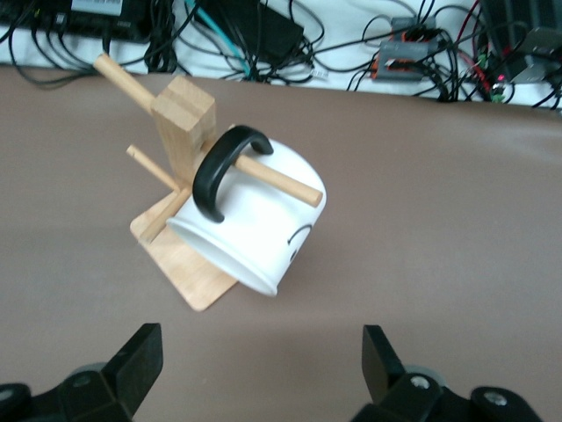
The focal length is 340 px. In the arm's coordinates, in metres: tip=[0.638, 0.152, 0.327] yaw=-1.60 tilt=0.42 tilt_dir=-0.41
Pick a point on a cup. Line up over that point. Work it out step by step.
Cup: at (255, 224)
Where the gripper would land: (239, 329)
Offset right in the image ≈ -0.001 m
Offset up in the image ≈ 0.071 m
Image right, in the arm's axes = (cos(yaw), sin(yaw)) = (cos(-1.60), sin(-1.60)) = (-0.029, -1.000)
Image up, in the arm's axes = (-sin(yaw), cos(yaw)) = (1.000, -0.029)
Move = offset right * image right + offset up * image up = -0.001 * (-0.029, -1.000) + 0.071 * (1.000, -0.029) = (0.071, -0.001) m
Target = tip + move = (0.638, 0.152) + (0.071, -0.001) = (0.709, 0.151) m
Length of the move = sqrt(0.071^2 + (-0.001)^2) = 0.071 m
Already lined up (within 0.02 m)? 0.071 >= 0.02, so no
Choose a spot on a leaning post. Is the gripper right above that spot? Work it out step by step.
Leaning post: at (183, 114)
Where the gripper would land: (239, 329)
Offset right in the image ≈ -0.042 m
Offset up in the image ≈ 0.115 m
Image right, in the arm's axes = (cos(yaw), sin(yaw)) = (cos(-1.60), sin(-1.60)) = (-0.029, -1.000)
Image up, in the arm's axes = (-sin(yaw), cos(yaw)) = (1.000, -0.029)
Move = offset right * image right + offset up * image up = -0.042 * (-0.029, -1.000) + 0.115 * (1.000, -0.029) = (0.116, 0.039) m
Target = tip + move = (0.638, 0.152) + (0.116, 0.039) = (0.754, 0.191) m
Length of the move = sqrt(0.116^2 + 0.039^2) = 0.122 m
Lined up (within 0.02 m)? 0.122 >= 0.02, so no
